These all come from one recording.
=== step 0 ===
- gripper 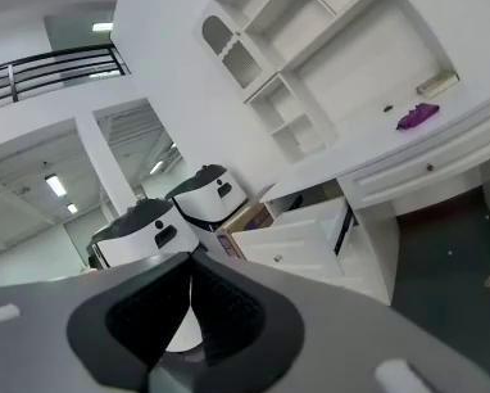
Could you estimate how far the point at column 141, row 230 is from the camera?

36.8 inches.

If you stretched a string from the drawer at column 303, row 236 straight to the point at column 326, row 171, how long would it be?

12.5 inches.

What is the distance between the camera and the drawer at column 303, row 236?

23.0 inches.

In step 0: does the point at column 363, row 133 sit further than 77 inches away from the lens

No.

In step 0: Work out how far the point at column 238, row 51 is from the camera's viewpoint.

36.7 inches.

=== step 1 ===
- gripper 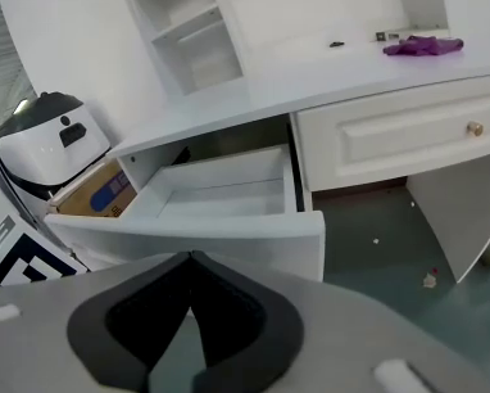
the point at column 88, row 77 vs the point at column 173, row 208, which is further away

The point at column 88, row 77.

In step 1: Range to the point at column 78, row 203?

18.9 inches.

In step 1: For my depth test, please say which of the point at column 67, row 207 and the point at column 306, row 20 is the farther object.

The point at column 306, row 20.

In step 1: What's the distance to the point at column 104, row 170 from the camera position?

22.4 inches.

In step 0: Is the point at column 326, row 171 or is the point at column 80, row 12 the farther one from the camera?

The point at column 80, row 12.

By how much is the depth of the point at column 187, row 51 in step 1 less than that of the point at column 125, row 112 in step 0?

57.7 inches.

